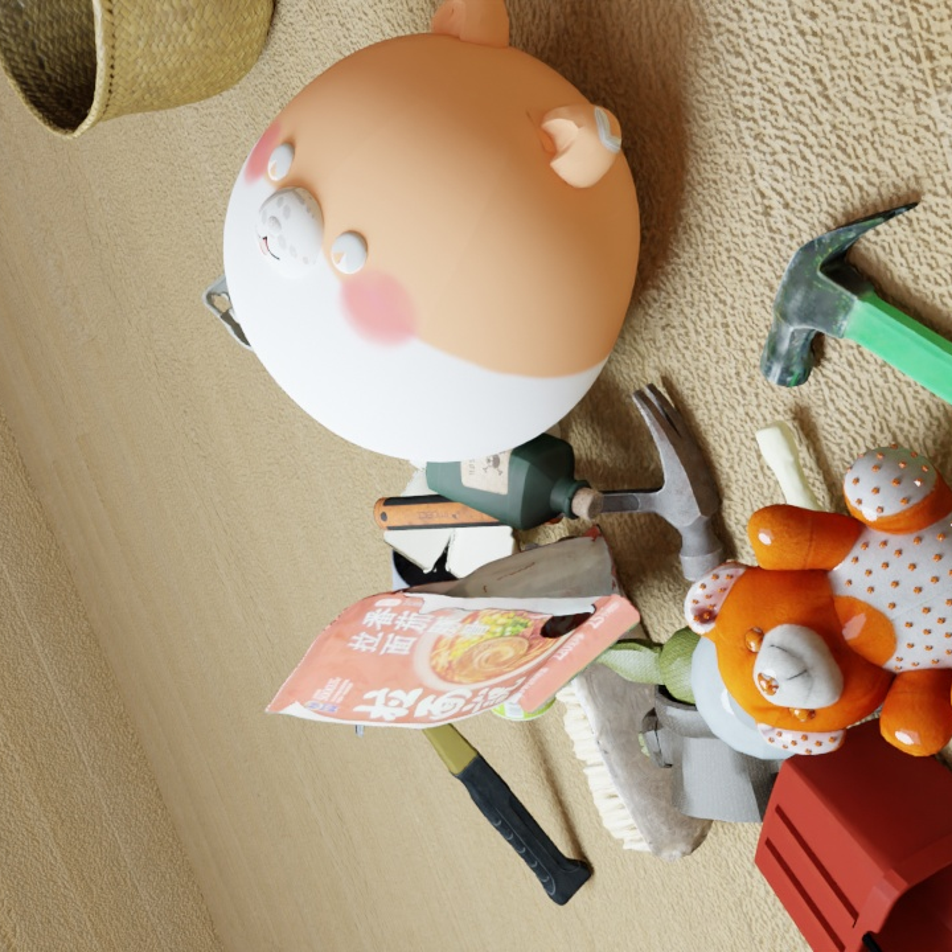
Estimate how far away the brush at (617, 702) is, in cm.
97.0
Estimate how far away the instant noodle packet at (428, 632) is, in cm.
84.4
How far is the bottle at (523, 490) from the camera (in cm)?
86.3
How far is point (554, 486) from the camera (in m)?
0.912
